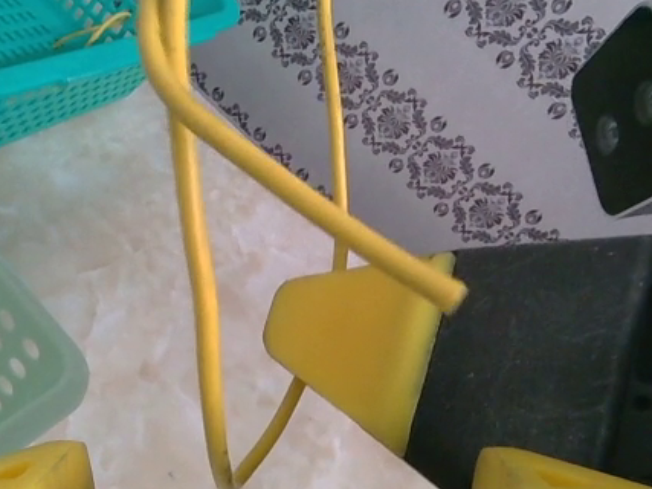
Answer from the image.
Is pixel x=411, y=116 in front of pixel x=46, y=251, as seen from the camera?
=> No.
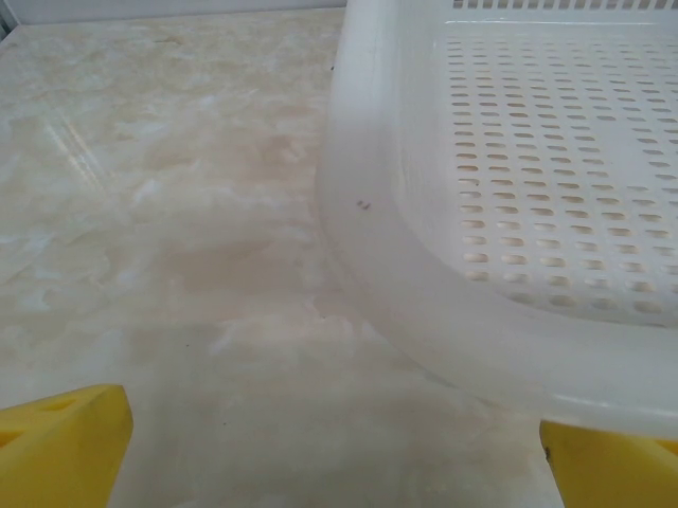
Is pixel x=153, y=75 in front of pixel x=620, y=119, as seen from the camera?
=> No.
